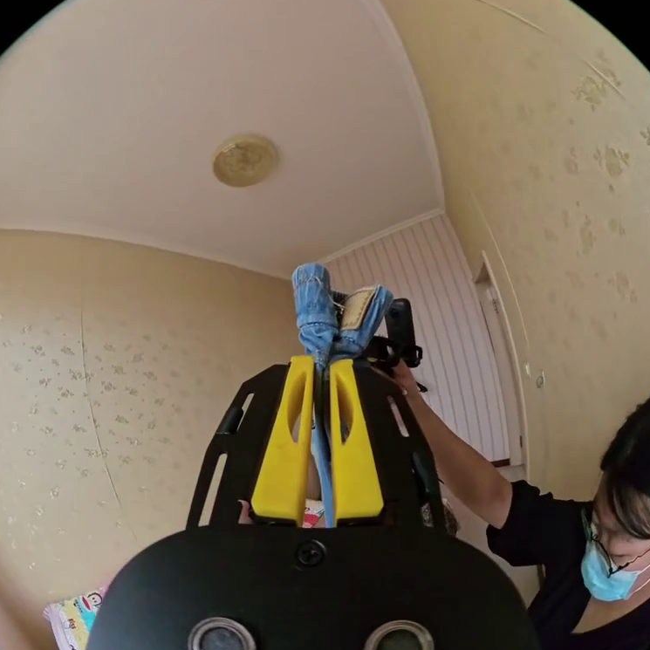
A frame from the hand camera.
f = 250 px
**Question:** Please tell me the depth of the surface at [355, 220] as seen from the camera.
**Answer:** The depth is 100.9 in.

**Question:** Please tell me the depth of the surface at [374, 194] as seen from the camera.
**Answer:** The depth is 85.9 in.

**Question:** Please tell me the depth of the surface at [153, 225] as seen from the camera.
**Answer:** The depth is 66.6 in.

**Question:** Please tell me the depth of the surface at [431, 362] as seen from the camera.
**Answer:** The depth is 101.8 in.

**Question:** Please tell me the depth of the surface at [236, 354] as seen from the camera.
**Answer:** The depth is 90.1 in.

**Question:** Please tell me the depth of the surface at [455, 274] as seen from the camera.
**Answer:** The depth is 99.3 in.

